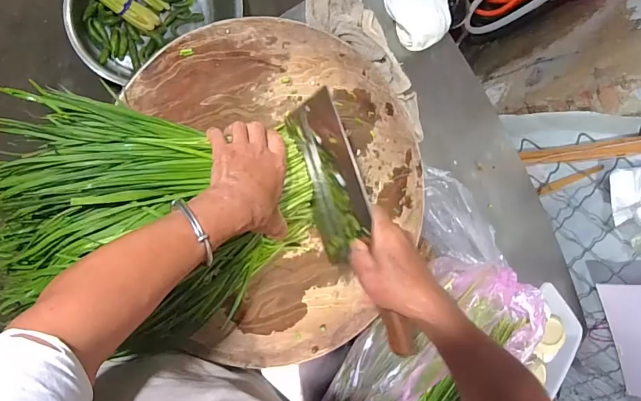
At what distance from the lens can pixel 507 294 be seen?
23.64 inches

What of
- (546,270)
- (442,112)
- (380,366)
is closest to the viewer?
(380,366)

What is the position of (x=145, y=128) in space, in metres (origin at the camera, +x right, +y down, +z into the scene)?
(-0.203, -0.081, 0.464)

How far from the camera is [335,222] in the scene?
0.498 metres

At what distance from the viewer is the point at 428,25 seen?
711 millimetres

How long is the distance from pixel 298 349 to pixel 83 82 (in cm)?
100.5

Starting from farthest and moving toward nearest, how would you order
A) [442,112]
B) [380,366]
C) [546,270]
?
1. [546,270]
2. [442,112]
3. [380,366]

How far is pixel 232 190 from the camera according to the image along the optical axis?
403 millimetres

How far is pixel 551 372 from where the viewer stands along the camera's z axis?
2.810 ft

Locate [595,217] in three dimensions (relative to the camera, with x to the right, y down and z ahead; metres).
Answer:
(0.721, 0.067, 0.956)

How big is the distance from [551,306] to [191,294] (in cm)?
74.6

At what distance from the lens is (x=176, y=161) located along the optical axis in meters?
0.444

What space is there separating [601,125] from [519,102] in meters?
0.244

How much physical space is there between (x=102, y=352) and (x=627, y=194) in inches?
39.81

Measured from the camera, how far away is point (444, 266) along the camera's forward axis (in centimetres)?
70.6

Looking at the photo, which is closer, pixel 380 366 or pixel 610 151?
pixel 380 366

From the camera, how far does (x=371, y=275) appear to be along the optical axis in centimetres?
42.4

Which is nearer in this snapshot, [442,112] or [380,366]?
[380,366]

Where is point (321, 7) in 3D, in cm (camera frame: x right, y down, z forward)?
(0.7, -31.9, 66.3)

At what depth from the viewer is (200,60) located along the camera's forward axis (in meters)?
0.510

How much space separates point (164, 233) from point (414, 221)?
0.430 meters

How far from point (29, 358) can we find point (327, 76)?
0.509 m
